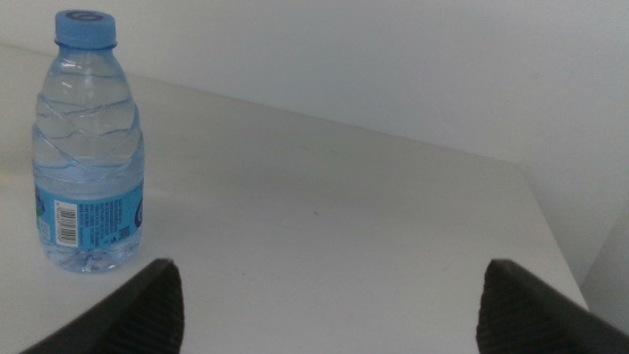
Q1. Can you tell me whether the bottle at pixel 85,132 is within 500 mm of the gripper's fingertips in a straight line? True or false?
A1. true

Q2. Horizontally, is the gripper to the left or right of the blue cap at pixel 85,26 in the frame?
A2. right

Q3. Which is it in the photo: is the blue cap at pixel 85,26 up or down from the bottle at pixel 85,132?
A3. up

